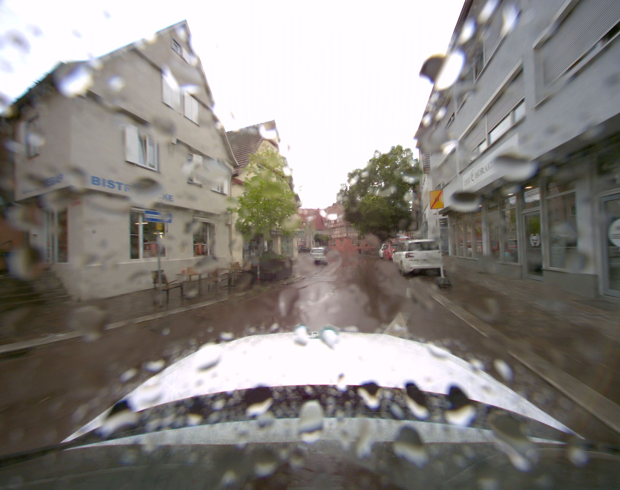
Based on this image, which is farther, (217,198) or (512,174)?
(217,198)

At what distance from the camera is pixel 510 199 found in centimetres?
856

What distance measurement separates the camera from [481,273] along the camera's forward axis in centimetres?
950

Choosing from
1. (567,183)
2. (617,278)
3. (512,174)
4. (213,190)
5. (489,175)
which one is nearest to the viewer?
(617,278)

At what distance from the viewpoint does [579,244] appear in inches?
220

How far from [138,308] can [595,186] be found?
1369cm

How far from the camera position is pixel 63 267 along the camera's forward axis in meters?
7.59

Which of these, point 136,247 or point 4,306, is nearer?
point 4,306

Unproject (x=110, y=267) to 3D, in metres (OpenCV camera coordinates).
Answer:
(-6.83, 0.78, 7.78)

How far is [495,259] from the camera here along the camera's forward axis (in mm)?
9691

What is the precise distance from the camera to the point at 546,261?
6.75 m

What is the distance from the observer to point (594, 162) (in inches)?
205

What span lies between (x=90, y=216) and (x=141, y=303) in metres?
3.40

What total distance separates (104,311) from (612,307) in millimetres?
13004

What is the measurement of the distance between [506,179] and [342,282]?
6.51 m

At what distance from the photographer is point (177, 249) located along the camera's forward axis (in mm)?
10459

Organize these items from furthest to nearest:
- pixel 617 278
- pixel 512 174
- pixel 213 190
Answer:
pixel 213 190
pixel 512 174
pixel 617 278

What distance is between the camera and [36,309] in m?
6.17

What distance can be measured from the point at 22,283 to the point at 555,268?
15.2 meters

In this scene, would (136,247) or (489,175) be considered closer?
(489,175)

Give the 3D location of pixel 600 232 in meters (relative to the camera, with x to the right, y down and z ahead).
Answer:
(6.37, -0.23, 5.17)

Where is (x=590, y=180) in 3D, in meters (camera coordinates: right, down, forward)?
(6.33, -1.42, 5.32)

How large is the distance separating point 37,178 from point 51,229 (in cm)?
185
